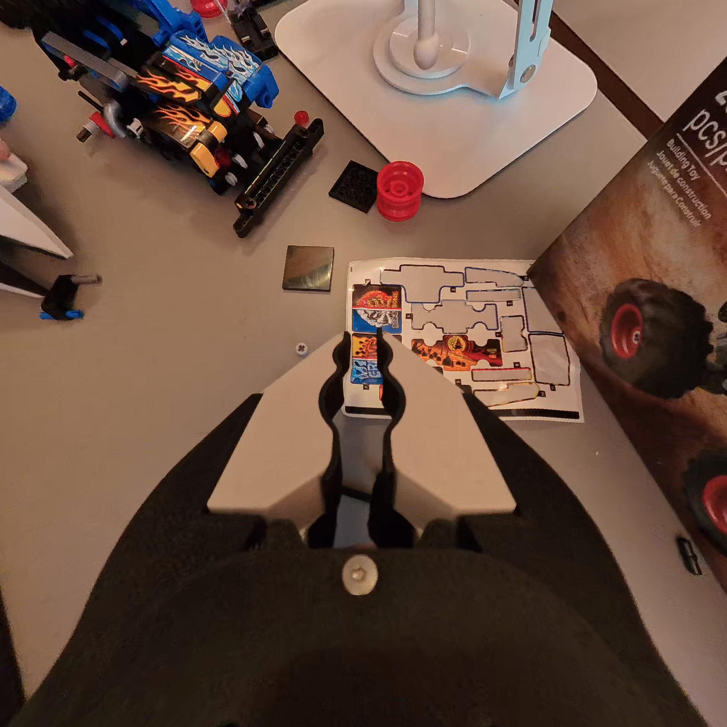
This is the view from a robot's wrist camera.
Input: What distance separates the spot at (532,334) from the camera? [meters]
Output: It's about 0.191 m away.
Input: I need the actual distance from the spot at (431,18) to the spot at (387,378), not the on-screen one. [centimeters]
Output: Estimated: 13.3 cm.
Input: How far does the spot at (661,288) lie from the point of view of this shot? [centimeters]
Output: Close to 12.4 cm.
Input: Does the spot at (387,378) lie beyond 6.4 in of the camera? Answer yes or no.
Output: No
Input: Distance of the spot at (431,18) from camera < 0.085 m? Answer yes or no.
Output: No
